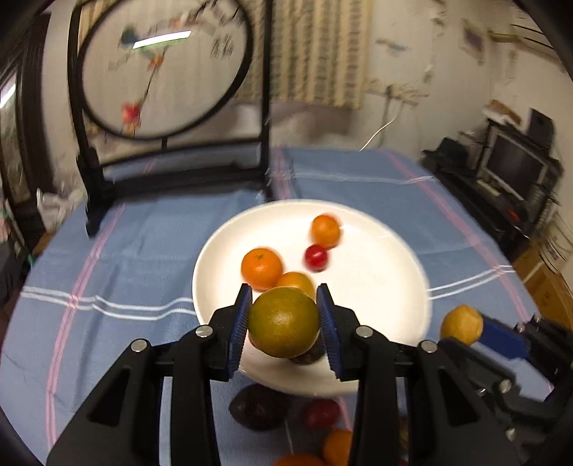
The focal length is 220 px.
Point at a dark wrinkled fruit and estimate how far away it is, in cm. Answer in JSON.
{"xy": [259, 408], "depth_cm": 13.0}
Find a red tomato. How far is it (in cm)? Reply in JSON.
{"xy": [315, 254], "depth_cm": 24.6}
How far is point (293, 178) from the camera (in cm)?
44.7
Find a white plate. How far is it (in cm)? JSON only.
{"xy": [375, 275], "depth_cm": 25.7}
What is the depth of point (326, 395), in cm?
12.8
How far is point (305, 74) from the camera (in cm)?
74.5
